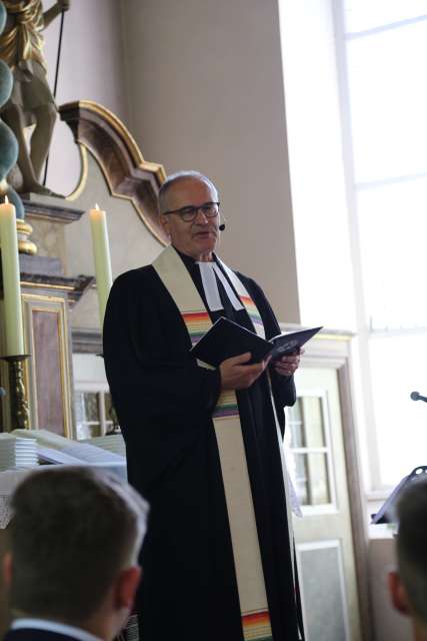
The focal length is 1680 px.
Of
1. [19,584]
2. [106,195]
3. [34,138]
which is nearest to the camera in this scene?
[19,584]

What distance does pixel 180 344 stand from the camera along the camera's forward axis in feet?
17.6

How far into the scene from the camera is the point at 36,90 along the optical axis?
26.6ft

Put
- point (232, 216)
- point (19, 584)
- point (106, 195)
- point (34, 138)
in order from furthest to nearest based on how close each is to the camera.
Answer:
1. point (232, 216)
2. point (106, 195)
3. point (34, 138)
4. point (19, 584)

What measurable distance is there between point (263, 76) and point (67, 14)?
1453 millimetres

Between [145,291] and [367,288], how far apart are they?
7.39 meters

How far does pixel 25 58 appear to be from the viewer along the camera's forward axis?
25.8ft

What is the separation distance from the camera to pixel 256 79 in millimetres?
12051

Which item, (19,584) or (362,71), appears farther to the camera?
(362,71)

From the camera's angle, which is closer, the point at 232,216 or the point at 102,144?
the point at 102,144

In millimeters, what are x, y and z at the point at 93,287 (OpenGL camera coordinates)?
(-663, 180, -9308)

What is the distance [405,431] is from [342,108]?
8.38 feet

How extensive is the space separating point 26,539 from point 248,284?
3.54 metres

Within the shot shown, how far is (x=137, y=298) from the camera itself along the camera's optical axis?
5.45m

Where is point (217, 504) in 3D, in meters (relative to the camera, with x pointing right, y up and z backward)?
(0.01, -0.56, -5.15)

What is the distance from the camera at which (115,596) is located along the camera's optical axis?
8.14ft

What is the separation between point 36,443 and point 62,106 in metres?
4.42

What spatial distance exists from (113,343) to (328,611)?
18.9 ft

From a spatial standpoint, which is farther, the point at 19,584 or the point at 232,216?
the point at 232,216

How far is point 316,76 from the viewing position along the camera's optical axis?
41.3 ft

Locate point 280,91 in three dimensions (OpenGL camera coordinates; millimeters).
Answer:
(473, 1613, -11887)

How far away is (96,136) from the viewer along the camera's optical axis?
9643 mm

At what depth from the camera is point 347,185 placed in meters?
12.9
